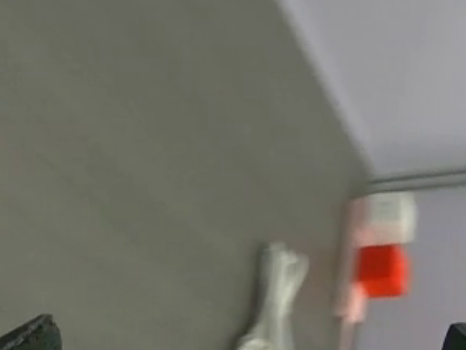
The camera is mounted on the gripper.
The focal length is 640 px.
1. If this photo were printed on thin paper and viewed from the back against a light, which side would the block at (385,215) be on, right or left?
Left.
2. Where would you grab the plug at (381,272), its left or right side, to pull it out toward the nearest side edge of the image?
Right.
